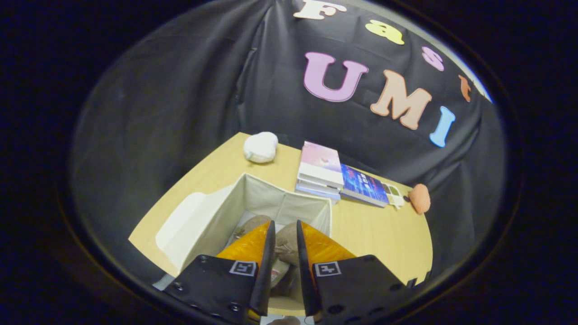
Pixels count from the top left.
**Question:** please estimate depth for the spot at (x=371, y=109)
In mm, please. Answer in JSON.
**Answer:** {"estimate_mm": 657}

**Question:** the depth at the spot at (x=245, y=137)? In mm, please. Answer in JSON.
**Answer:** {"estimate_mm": 764}

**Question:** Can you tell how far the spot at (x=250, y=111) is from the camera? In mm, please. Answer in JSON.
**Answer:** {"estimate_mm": 806}

